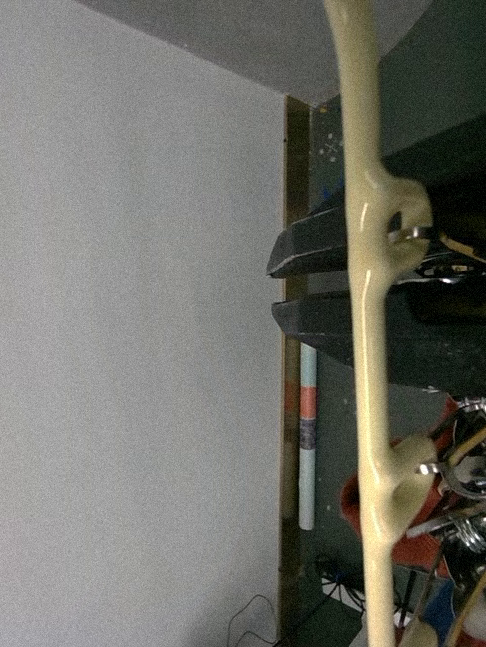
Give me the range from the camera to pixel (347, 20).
Approx. 2.4 inches
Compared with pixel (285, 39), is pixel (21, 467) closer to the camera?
Yep
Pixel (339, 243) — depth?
Approx. 2.7 inches
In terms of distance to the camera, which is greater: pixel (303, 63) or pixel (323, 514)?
Pixel (323, 514)
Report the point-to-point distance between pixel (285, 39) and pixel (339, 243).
Approx. 38.4 inches
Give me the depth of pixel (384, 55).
Approx. 34.9 inches
